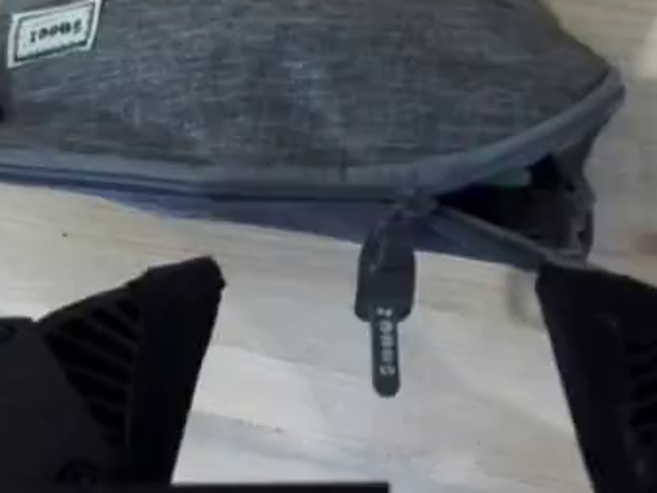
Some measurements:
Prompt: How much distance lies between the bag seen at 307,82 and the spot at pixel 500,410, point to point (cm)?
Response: roughly 19.7 cm

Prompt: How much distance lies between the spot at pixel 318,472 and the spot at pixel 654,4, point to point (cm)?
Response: roughly 27.4 cm

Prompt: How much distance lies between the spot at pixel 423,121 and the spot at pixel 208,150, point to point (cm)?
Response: roughly 6.2 cm

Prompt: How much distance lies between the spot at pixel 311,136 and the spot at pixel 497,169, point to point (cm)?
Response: roughly 5.3 cm

